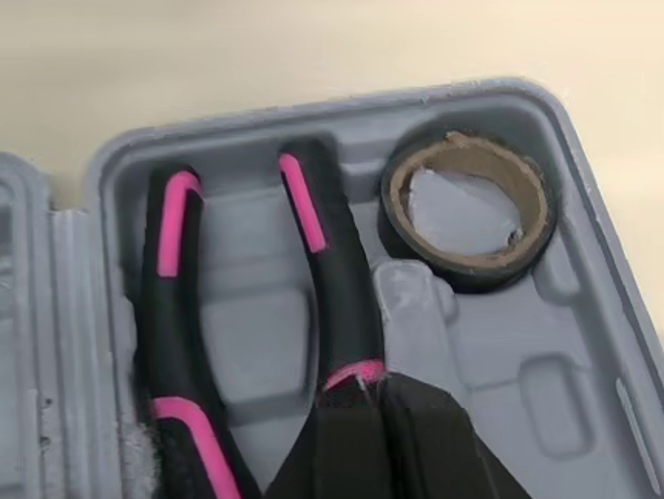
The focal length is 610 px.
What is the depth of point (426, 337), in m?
0.138
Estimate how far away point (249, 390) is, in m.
0.140
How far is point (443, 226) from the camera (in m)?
0.152
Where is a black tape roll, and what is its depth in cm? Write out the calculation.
Position in the image: (484, 156)
Edges: (386, 166), (541, 251)
Size in pixels = sqrt((541 - 386)**2 + (251 - 166)**2) = 177 px
Physical size ~ 4.4 cm
Depth = focal length * physical size / size in pixels = 610 * 4.4 / 177 = 15.2 cm
